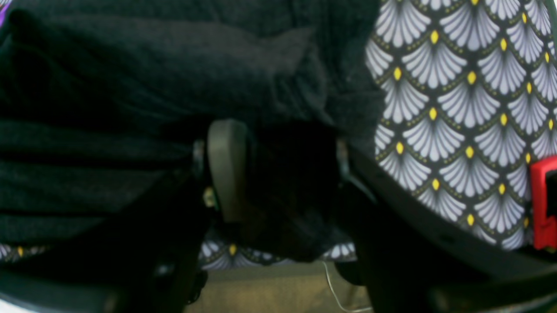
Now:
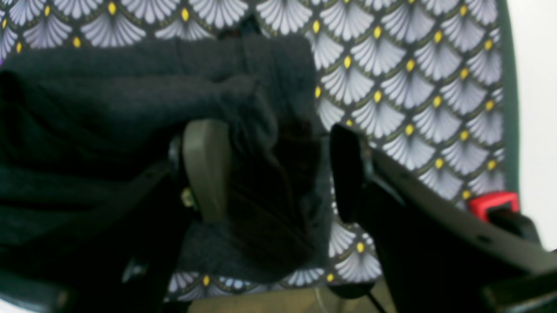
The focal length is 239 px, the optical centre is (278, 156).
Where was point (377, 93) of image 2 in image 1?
[435, 32]
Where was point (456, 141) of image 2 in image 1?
[522, 94]
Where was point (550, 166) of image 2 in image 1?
out of view
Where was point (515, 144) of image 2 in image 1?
out of view
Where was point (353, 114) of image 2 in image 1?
[404, 59]
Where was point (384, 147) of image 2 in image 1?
[438, 99]
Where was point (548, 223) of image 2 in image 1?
out of view
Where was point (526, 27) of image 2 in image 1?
out of view
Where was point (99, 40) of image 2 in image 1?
out of view
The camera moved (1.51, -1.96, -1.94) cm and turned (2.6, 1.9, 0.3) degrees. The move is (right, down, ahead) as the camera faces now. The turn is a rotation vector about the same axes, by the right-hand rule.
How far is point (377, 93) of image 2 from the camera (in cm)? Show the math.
Same point in image 1: (435, 32)
Lens distortion: small
With the camera's turn undone = (435, 32) rotated by (-2.6, -1.9, -0.3) degrees = (420, 47)
Disparity in y = 47 - 93 = -46 px
Pixels from centre = 47 - 156 = -109 px
Depth = (focal length * move down - pixels from centre * move ahead) / disparity = (239 * (-1.96) - (-109) * (-1.94)) / (-46) = (-468.44 - 211.46) / (-46) = -679.9 / (-46) = 14.8 cm
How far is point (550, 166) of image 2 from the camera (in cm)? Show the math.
Same point in image 1: out of view, so can't triangulate
Estimated depth ~ 16.3 cm
